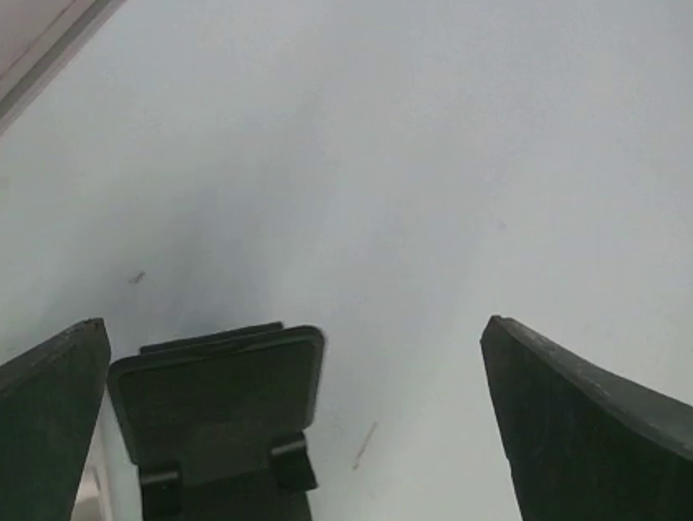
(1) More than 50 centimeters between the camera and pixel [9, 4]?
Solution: no
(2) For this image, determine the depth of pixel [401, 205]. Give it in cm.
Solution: 35.9 centimeters
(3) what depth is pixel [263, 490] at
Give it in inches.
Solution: 11.4 inches
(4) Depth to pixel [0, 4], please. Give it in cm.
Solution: 33.6 centimeters
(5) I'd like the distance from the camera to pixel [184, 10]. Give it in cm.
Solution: 37.0 centimeters
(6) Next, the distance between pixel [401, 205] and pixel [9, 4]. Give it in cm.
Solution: 24.5 centimeters
